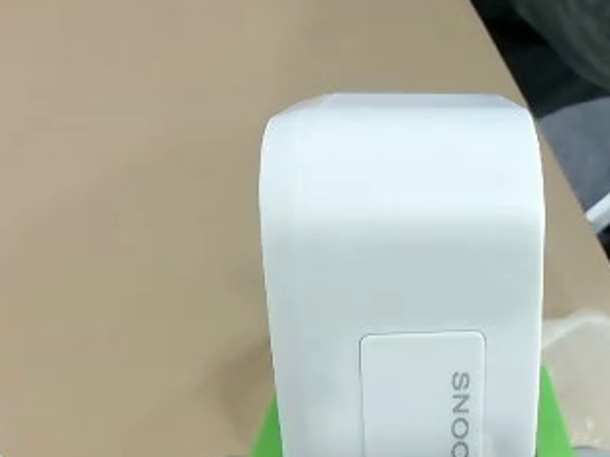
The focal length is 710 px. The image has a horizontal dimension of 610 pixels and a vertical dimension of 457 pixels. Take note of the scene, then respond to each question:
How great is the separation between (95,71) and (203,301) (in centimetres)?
22.0

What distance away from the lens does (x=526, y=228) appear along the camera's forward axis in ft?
0.338

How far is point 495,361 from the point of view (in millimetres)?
108

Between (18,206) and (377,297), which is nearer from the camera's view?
(377,297)

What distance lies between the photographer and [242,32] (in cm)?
62.4

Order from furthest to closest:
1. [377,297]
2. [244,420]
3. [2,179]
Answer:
[244,420]
[2,179]
[377,297]

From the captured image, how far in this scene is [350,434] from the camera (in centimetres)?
11.4

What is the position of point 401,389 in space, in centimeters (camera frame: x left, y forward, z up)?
(-1.5, 11.1, -2.5)

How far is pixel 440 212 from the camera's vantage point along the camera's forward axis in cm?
10.4

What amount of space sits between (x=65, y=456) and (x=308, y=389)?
55.6 cm

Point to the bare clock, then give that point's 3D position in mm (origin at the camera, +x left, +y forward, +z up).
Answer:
(403,375), at (-15, 110, -23)

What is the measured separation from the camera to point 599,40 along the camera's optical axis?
0.707 m

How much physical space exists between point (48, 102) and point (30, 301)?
0.170m

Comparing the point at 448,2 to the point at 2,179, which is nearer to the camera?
the point at 2,179

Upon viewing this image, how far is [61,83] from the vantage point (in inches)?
23.38

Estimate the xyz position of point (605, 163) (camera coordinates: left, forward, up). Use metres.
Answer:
(-0.783, 1.759, 0.170)

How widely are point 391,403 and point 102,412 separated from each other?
1.780 ft

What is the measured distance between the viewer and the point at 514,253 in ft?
0.341
